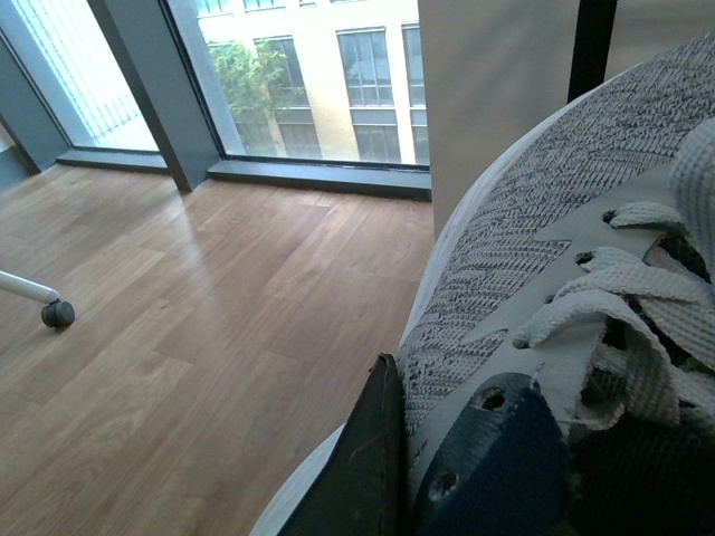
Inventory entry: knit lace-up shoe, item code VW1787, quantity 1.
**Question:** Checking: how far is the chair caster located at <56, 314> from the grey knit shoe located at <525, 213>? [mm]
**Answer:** About 1198 millimeters.

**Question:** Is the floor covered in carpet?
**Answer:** No, it's wood-look planks.

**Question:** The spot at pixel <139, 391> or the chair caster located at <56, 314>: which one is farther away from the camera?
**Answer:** Looks like the chair caster located at <56, 314>.

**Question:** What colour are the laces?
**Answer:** Off-white or light grey.

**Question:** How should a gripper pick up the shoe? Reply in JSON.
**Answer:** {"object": "shoe", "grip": "gentle but firm, on the heel or side", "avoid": "pulling on the loose laces"}

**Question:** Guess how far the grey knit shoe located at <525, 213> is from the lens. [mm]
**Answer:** It's 105 millimeters away.

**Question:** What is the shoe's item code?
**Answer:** The shoe's item code is VW1787.

